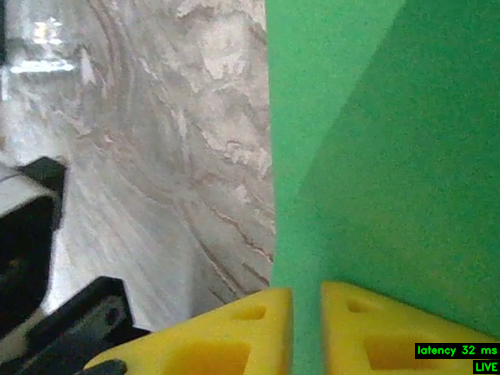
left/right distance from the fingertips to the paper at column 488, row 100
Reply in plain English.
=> To line the gripper up with the paper at column 488, row 100, it needs to move 2.3 centimeters to the right.
